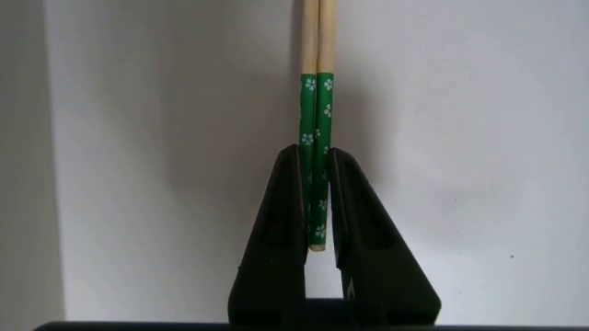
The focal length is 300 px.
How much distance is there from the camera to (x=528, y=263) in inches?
6.18

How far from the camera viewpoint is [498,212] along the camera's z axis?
149 mm

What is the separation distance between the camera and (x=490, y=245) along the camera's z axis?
154 millimetres

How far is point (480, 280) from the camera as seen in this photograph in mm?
160

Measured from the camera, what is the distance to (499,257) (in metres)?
0.157

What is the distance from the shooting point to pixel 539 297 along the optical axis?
0.160 m

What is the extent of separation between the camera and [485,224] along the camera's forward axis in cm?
15.0
